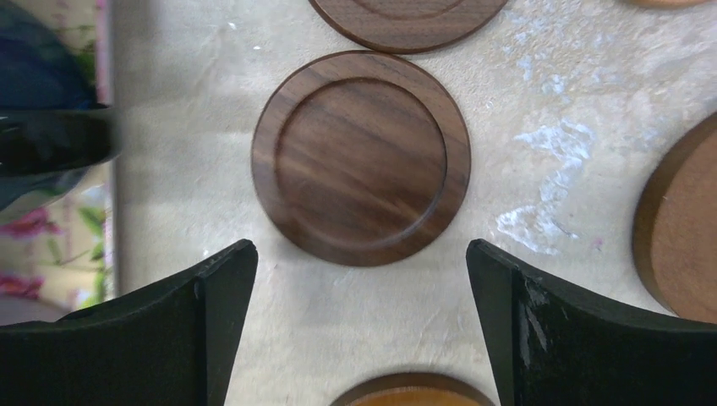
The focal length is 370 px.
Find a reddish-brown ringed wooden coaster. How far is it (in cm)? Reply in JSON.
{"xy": [362, 144], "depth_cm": 14.8}
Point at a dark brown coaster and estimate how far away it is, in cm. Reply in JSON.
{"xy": [394, 25], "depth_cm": 13.4}
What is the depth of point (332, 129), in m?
0.147
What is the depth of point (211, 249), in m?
0.168
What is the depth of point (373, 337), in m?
0.181
